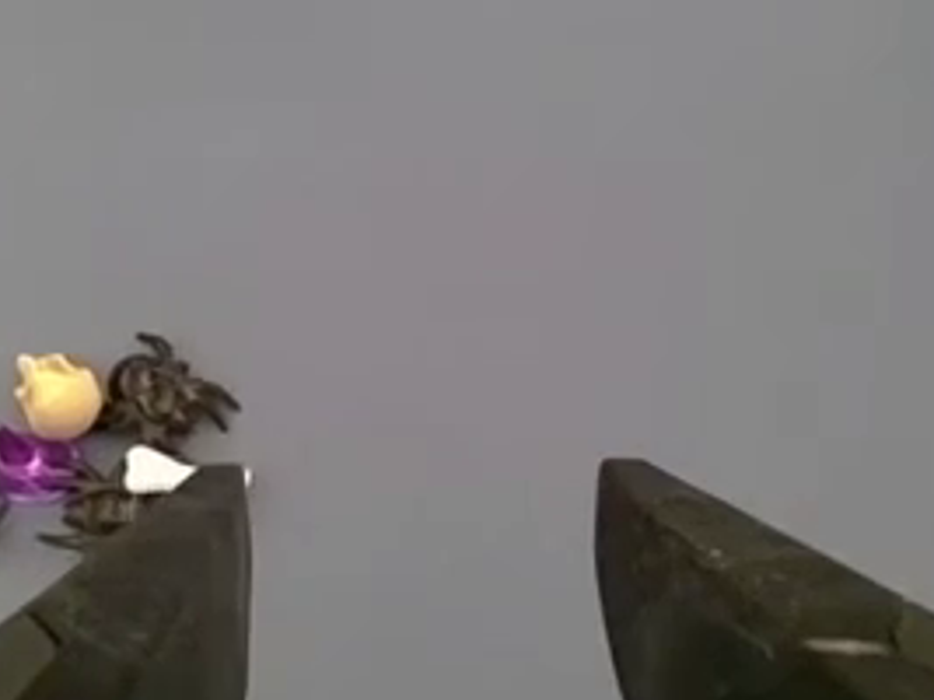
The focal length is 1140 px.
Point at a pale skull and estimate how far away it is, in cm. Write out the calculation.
Position in the image: (54, 393)
Opposite edges: (15, 397), (106, 397)
Size in pixels = 106 - 15 = 91 px
Real size ≈ 1.9 cm
Distance from the camera = focal length * real size / size in pixels = 1140 * 1.9 / 91 = 23.8 cm
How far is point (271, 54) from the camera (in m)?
0.28
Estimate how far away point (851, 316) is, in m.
0.24
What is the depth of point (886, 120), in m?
0.26
